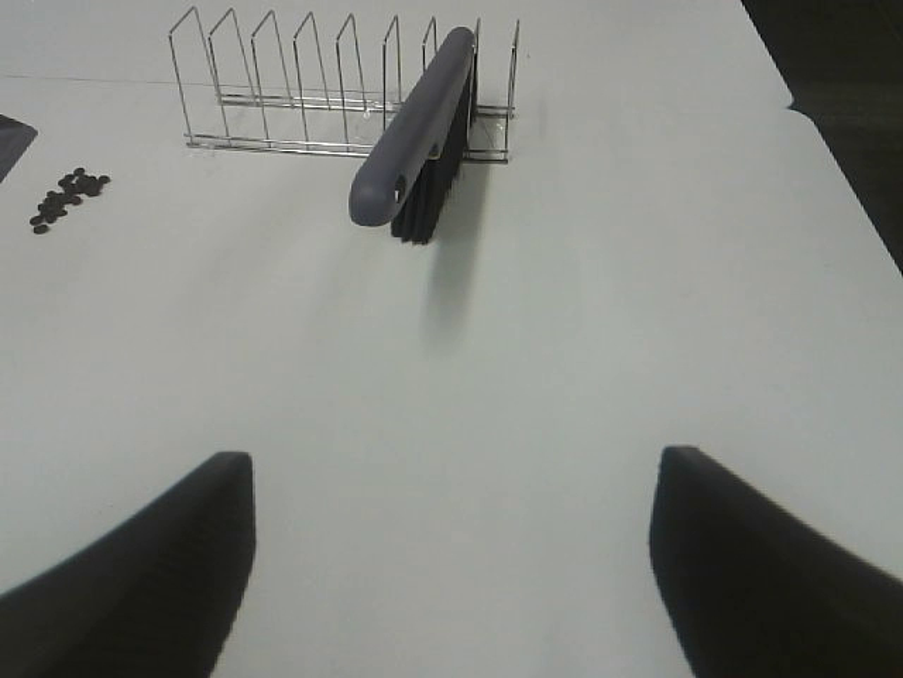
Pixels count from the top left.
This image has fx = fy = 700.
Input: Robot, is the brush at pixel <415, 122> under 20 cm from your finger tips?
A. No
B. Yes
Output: A
